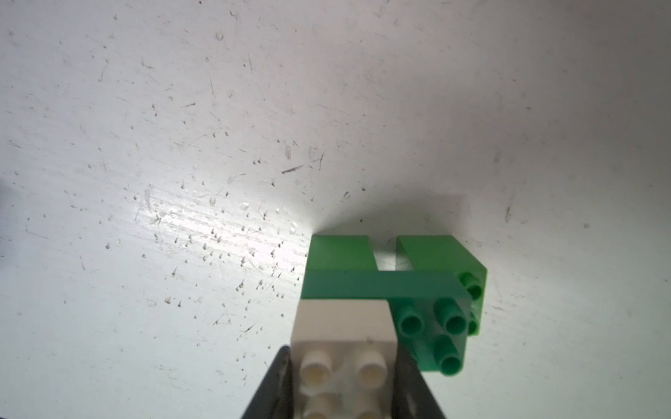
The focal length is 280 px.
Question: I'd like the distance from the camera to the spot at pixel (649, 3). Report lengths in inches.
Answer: It's about 5 inches away.

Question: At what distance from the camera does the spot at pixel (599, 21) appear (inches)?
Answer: Roughly 5 inches from the viewpoint.

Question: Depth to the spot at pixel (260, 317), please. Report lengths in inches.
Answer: Roughly 7 inches.

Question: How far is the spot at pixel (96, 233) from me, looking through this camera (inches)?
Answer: The depth is 6 inches.

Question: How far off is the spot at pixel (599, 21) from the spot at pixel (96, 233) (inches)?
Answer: 11 inches

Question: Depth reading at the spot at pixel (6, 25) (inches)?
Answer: Around 5 inches.

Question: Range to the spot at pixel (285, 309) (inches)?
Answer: Estimated at 7 inches.

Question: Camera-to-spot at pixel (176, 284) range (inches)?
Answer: Around 6 inches.

